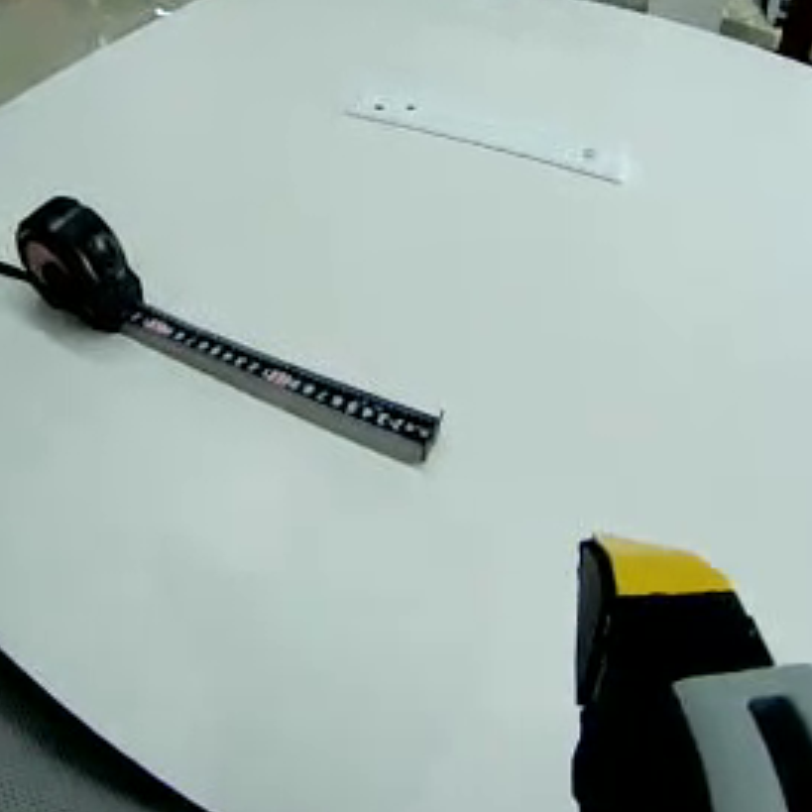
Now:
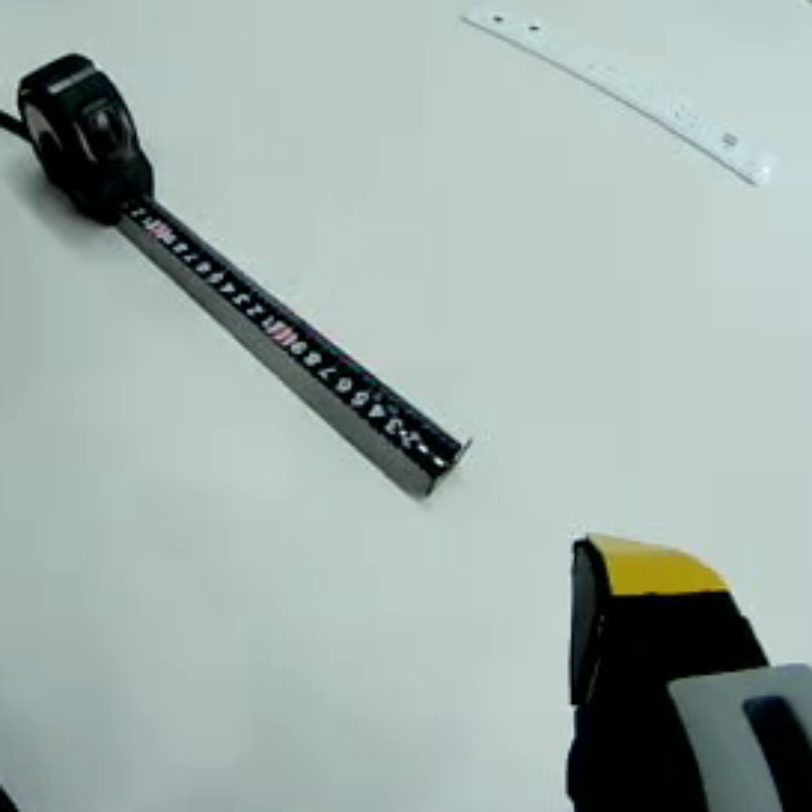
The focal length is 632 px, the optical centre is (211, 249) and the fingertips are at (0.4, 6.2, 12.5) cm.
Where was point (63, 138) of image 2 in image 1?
[68, 264]
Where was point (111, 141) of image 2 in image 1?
[108, 261]
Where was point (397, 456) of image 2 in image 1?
[393, 440]
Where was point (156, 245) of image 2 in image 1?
[158, 338]
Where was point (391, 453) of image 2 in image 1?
[389, 439]
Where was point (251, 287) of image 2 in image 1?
[245, 350]
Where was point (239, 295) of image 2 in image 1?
[238, 359]
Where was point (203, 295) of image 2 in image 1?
[209, 367]
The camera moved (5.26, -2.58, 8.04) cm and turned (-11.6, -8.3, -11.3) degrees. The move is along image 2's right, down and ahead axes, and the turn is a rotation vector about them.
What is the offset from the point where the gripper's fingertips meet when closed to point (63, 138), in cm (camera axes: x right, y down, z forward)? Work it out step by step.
Match in image 1: (68, 264)
Lens distortion: small
Corrected for the turn = (68, 264) rotated by (11.6, 8.3, 11.3) degrees = (172, 117)
Parallax in x = 172 - 63 = 109 px
Pixels from centre = 172 - 211 = -39 px
Depth = (focal length * move right - pixels from centre * move ahead) / parallax = (632 * 5.26 - (-39) * 8.04) / 109 = (3324.32 - (-313.56)) / 109 = 3637.88 / 109 = 33.4 cm
Right of the camera ~ -8.0 cm
Down from the camera ~ -6.0 cm
From the fingertips = (right, down, depth) - fingertips = (-8.0, -6.0, 33.4) - (0.4, 6.2, 12.5) = (-8.4, -12.2, 20.9) cm
Would closing now pinch that exact spot? no
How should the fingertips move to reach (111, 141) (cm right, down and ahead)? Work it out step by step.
Match in image 1: (108, 261)
Lens distortion: small
Corrected for the turn = (108, 261) rotated by (11.6, 8.3, 11.3) degrees = (211, 121)
Parallax in x = 211 - 111 = 100 px
Pixels from centre = 211 - 211 = 0 px
Depth = (focal length * move right - pixels from centre * move ahead) / parallax = (632 * 5.26 - 0 * 8.04) / 100 = (3324.32 - 0) / 100 = 3324.32 / 100 = 33.2 cm
Right of the camera ~ -5.4 cm
Down from the camera ~ -5.8 cm
From the fingertips = (right, down, depth) - fingertips = (-5.4, -5.8, 33.2) - (0.4, 6.2, 12.5) = (-5.8, -12.0, 20.7) cm
Would closing now pinch that exact spot? no
